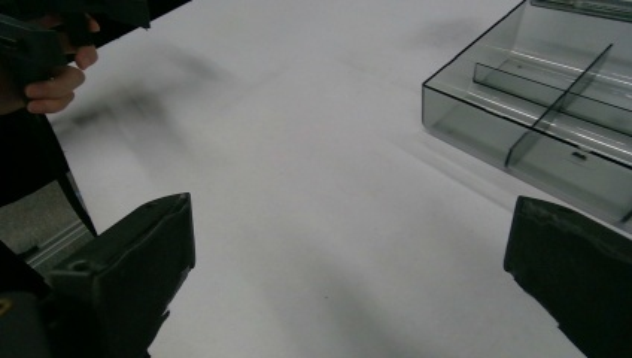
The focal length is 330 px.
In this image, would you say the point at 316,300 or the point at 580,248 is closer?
the point at 580,248

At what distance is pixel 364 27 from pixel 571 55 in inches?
7.49

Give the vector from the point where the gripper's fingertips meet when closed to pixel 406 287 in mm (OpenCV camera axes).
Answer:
(40, 52, 61)

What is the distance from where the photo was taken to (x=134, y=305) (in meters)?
0.06

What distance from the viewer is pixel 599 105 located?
212 mm

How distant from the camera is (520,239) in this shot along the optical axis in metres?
0.08

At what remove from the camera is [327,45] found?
344 mm

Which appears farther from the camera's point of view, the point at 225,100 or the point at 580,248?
the point at 225,100

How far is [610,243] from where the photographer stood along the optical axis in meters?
0.07

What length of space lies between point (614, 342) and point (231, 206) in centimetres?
21.2

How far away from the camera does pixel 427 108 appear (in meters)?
0.21

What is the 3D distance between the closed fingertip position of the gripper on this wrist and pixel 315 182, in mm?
121

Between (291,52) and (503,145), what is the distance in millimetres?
244

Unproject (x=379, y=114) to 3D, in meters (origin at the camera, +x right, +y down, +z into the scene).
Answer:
(0.051, -0.052, 0.260)

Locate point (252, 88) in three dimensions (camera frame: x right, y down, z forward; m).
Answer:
(-0.063, -0.091, 0.326)

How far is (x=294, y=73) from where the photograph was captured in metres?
0.33

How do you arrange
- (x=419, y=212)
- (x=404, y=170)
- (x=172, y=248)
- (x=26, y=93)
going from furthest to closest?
(x=26, y=93) → (x=404, y=170) → (x=419, y=212) → (x=172, y=248)

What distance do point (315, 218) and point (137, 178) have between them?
171 mm

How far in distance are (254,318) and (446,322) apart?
0.336 ft

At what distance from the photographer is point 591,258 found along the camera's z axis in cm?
6.7

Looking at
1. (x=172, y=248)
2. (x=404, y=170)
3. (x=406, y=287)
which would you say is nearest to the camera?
(x=172, y=248)

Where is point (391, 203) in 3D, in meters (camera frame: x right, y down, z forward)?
(0.049, 0.016, 0.208)

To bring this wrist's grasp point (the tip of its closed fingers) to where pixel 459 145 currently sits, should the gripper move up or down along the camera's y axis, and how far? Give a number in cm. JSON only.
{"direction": "up", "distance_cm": 2.9}

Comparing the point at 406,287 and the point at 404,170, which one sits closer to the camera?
the point at 406,287

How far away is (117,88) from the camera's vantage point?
395 millimetres

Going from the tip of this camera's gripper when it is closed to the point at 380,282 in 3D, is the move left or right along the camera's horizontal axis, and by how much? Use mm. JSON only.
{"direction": "right", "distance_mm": 27}

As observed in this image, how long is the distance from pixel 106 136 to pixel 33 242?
128.6cm
